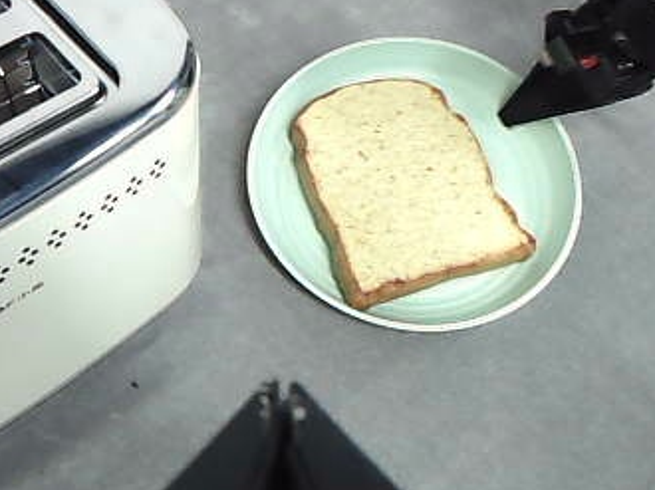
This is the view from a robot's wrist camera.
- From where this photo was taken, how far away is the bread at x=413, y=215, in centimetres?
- I'd estimate 54.4 cm.
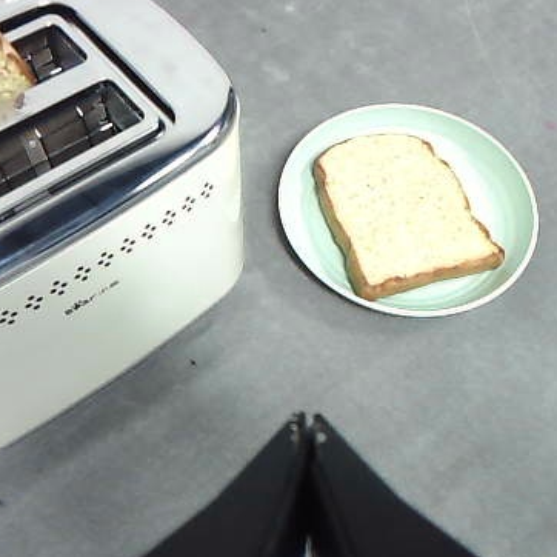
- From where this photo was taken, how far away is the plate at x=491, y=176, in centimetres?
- I'd estimate 58.8 cm.
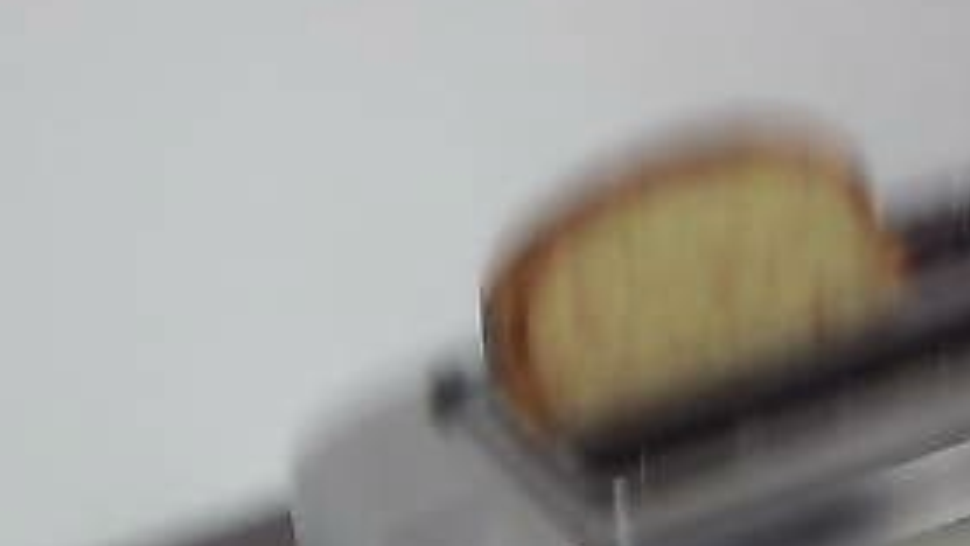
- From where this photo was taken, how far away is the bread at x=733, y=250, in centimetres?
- I'd estimate 38.9 cm.
